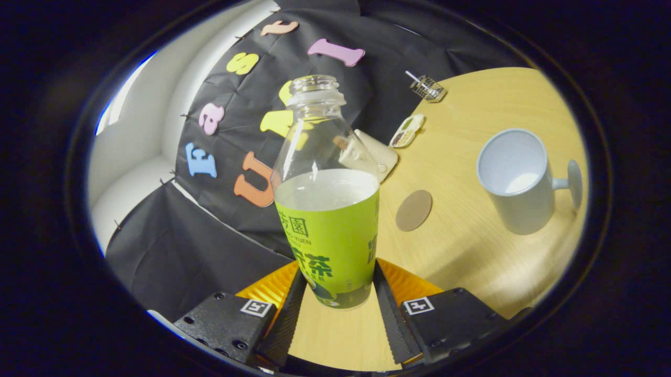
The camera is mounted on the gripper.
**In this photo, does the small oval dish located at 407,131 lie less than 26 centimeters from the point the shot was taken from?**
Nope

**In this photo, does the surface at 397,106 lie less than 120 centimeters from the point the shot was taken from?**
Yep

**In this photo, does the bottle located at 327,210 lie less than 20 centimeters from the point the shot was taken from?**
Yep

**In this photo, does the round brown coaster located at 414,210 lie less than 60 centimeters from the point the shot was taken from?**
Yep

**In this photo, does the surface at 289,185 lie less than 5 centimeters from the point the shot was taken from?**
Nope

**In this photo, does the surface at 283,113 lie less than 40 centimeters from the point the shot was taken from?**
Nope

